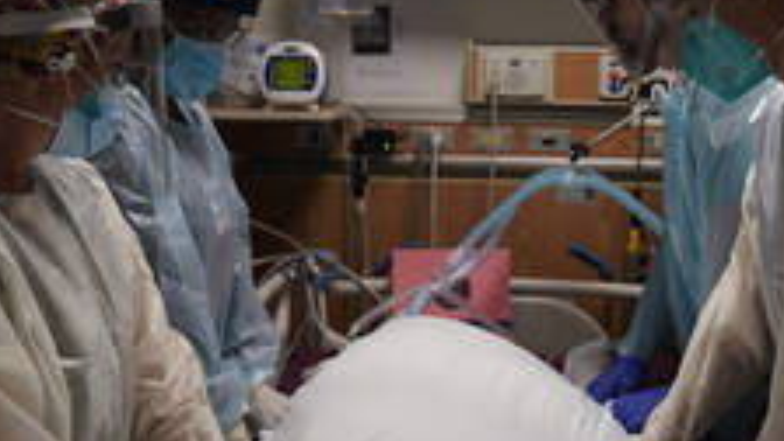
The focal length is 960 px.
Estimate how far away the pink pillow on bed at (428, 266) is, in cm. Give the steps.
Endpoints: (389, 284), (511, 284)
Physical size: about 31.3 cm
Apparent size = 511 - 389 = 122 px
Distance = focal length * physical size / apparent size = 960 * 31.3 / 122 = 246.3 cm
